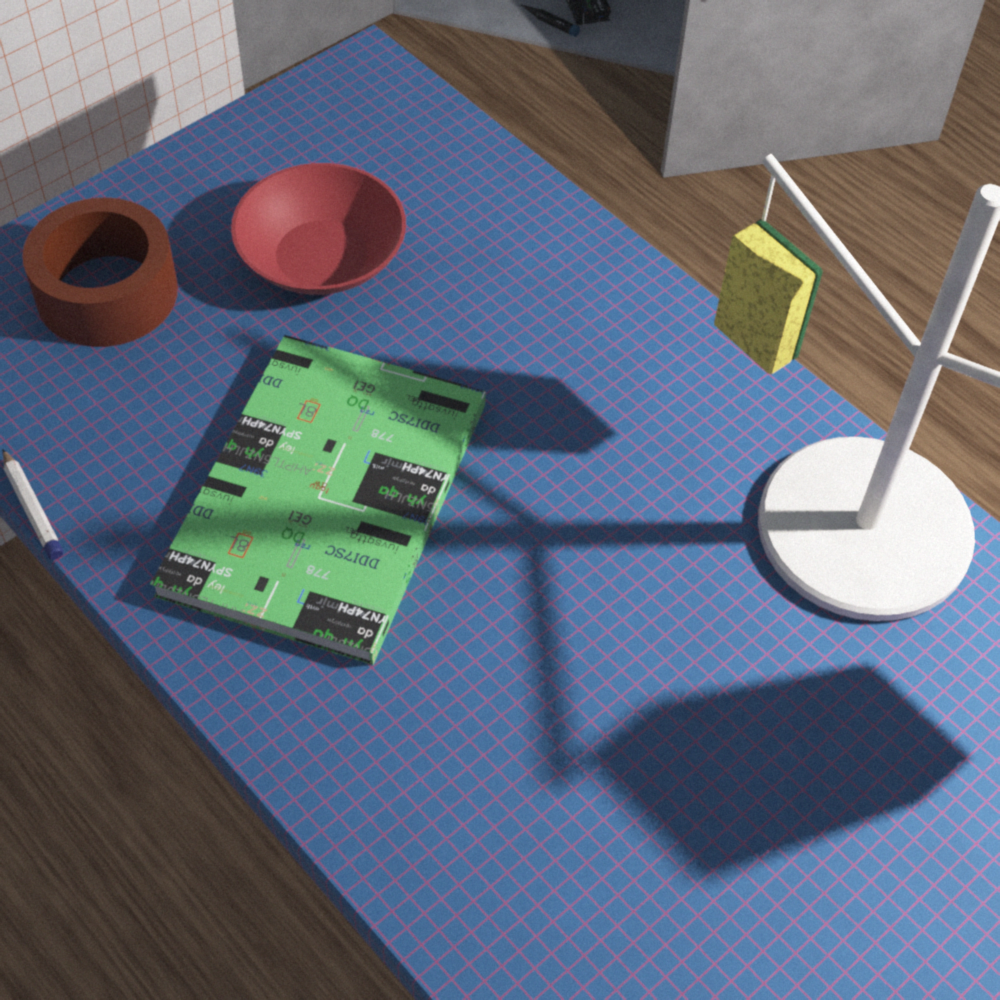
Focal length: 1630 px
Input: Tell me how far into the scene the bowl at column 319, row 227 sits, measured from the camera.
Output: Around 126.3 centimeters
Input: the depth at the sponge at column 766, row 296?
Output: Around 102.3 centimeters
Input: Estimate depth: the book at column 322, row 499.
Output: Around 110.2 centimeters
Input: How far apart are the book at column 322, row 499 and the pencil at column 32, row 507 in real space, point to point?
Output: Around 19.6 centimeters
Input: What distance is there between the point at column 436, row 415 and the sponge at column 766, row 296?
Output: Around 25.5 centimeters
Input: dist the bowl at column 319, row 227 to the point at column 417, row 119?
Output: Around 14.7 centimeters
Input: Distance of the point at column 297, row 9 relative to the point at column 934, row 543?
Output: Around 156.5 centimeters
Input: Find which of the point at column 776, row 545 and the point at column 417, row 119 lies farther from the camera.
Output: The point at column 417, row 119
